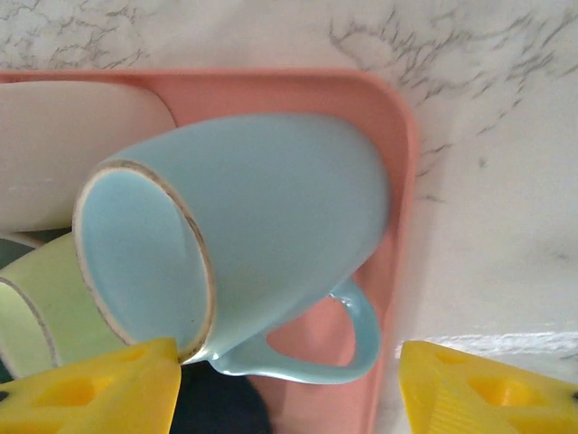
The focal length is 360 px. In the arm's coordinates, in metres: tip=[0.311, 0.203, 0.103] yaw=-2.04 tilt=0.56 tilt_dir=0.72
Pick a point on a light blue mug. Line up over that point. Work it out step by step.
Light blue mug: pixel (271, 199)
Spot straight below the gripper: (386, 260)
Offset right in the picture ≈ -0.011 m
Offset up in the picture ≈ 0.039 m
Picture right, in the arm's axes = (cos(yaw), sin(yaw)) = (cos(-2.04), sin(-2.04)) = (-0.452, -0.892)
Picture up, in the arm's axes = (-sin(yaw), cos(yaw)) = (0.892, -0.452)
Move = offset right · picture right + offset up · picture up = -0.011 · (-0.452, -0.892) + 0.039 · (0.892, -0.452) = (0.040, -0.008) m
Goal = tip + move = (0.311, 0.203) + (0.040, -0.008) = (0.351, 0.195) m
Distance to move = √(0.040² + (-0.008)²) = 0.041 m
Already lined up (within 0.02 m)? 0.041 ≥ 0.02, so no
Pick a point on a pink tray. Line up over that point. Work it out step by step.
Pink tray: pixel (298, 86)
Spot straight below the gripper: (386, 260)
Offset right in the picture ≈ -0.045 m
Offset up in the picture ≈ 0.079 m
Picture right, in the arm's axes = (cos(yaw), sin(yaw)) = (cos(-2.04), sin(-2.04)) = (-0.452, -0.892)
Picture up, in the arm's axes = (-sin(yaw), cos(yaw)) = (0.892, -0.452)
Move = offset right · picture right + offset up · picture up = -0.045 · (-0.452, -0.892) + 0.079 · (0.892, -0.452) = (0.091, 0.004) m
Goal = tip + move = (0.311, 0.203) + (0.091, 0.004) = (0.402, 0.207) m
Distance to move = √(0.091² + 0.004²) = 0.091 m
Already lined up (within 0.02 m)? 0.091 ≥ 0.02, so no
